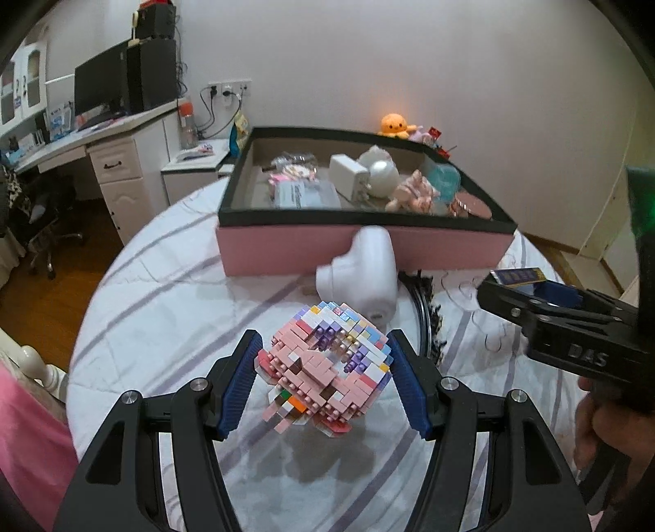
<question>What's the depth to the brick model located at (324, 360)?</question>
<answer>Roughly 9.2 cm from the viewpoint.</answer>
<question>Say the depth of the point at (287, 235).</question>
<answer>The point at (287, 235) sits about 17.4 cm away.</answer>
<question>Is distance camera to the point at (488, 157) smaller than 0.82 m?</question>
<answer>No.</answer>
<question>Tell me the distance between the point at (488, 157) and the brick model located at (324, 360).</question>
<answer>Close to 178.5 cm.</answer>
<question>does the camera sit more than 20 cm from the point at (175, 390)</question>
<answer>No.</answer>
